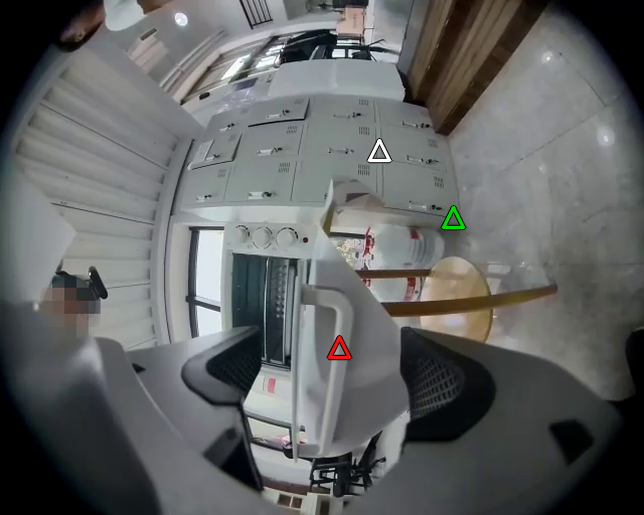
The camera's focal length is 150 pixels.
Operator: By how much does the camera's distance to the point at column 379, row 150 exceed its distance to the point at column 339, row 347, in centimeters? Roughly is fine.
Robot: 60
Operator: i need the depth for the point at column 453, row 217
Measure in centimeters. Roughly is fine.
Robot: 70
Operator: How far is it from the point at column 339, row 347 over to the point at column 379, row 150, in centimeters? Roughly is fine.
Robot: 96
